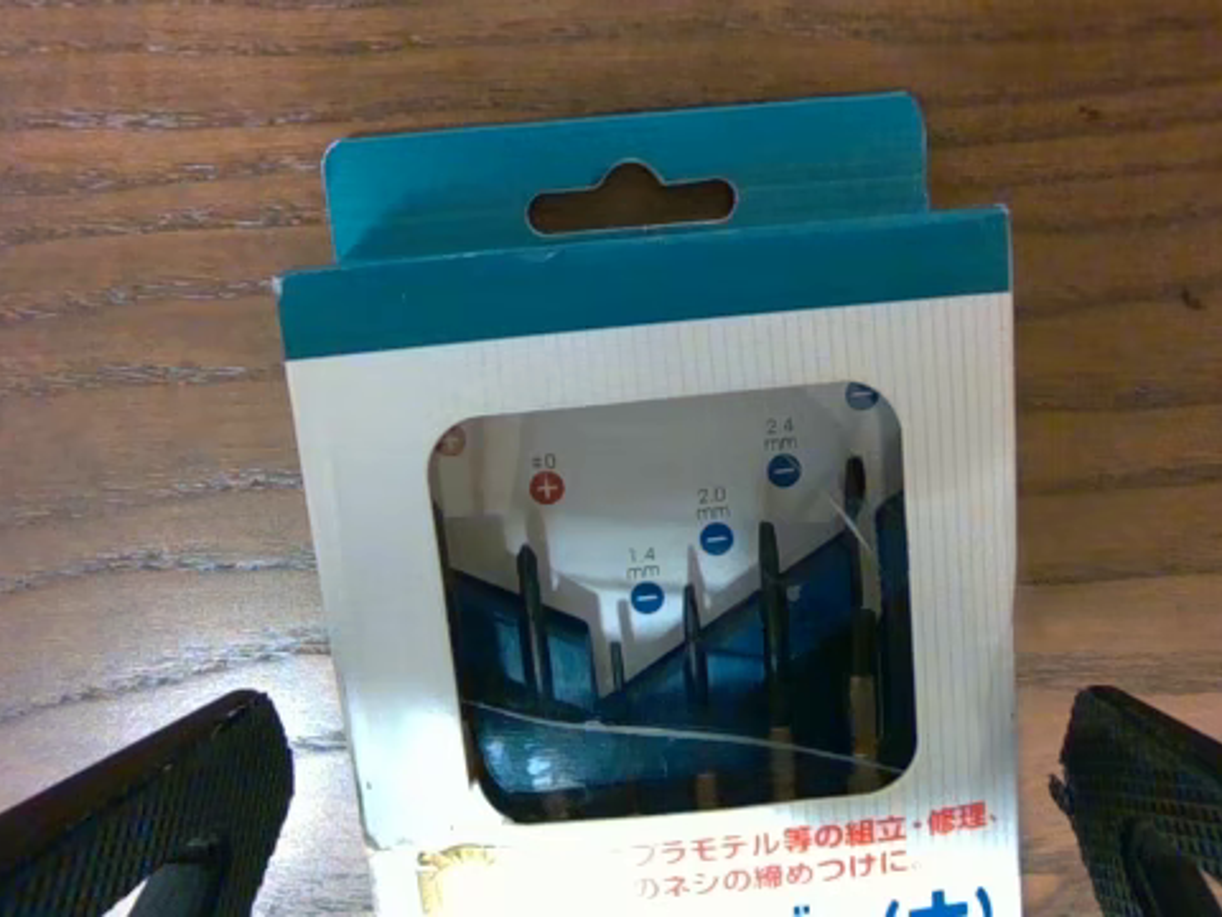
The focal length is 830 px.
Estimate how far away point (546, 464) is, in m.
0.097
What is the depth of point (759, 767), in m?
0.093
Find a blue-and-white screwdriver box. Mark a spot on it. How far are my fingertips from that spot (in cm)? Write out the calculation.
Where the fingertips would meet: pixel (657, 758), depth ≈ 9.5 cm
Blue-and-white screwdriver box: pixel (653, 429), depth ≈ 9.7 cm
Ahead = object depth − fingertip depth = 9.7 − 9.5 = 0.2 cm
Right of the fingertips ≈ -0.1 cm
Down from the fingertips ≈ -3.8 cm
Total distance = √(ahead² + right² + down²) = √(0.2² + (-0.1)² + (-3.8)²) = 3.8 cm
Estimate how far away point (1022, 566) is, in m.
0.112
